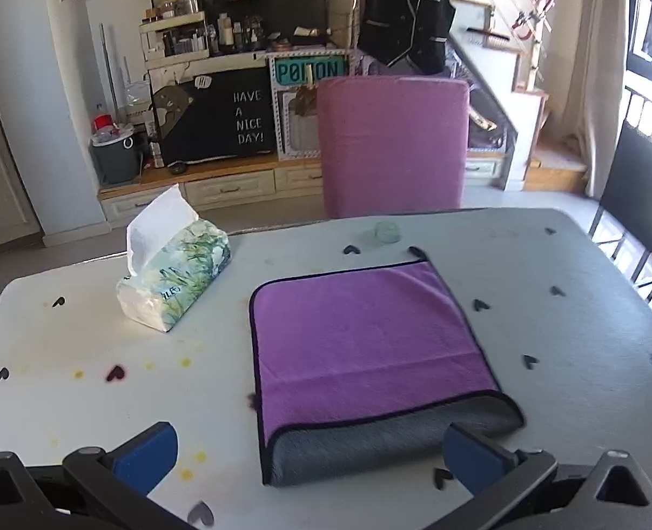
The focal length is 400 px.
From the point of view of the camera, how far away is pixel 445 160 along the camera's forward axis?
2000mm

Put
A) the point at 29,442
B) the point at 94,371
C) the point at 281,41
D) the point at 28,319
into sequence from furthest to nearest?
1. the point at 281,41
2. the point at 28,319
3. the point at 94,371
4. the point at 29,442

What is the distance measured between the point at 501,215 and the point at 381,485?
1.987 ft

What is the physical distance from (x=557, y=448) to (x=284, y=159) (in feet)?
6.474

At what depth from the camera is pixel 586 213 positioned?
7.638 feet

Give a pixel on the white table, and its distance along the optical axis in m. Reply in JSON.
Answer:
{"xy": [68, 348], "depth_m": 0.505}

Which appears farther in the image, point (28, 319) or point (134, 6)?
point (134, 6)

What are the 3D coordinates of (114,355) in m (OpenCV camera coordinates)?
(-0.294, 0.117, 0.497)

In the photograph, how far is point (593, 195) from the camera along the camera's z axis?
2.484 m

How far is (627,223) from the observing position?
1.473 metres

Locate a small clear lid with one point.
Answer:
[387,232]

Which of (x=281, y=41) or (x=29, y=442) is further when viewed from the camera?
(x=281, y=41)

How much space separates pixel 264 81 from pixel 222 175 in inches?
21.86

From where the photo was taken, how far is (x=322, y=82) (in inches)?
68.02

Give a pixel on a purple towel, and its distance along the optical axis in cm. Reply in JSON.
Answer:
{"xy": [365, 337], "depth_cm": 51.7}

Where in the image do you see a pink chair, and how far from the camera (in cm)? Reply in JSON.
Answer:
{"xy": [392, 143], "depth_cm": 188.4}

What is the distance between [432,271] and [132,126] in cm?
202.7

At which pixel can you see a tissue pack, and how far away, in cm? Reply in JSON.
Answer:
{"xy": [176, 273], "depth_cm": 52.8}

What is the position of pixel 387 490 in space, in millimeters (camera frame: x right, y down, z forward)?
(65, 226, 360)

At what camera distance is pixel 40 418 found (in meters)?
0.407

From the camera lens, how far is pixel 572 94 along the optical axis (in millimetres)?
2456

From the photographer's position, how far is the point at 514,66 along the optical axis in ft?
6.328

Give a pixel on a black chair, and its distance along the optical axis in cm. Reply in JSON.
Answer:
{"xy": [641, 197], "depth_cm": 135.8}
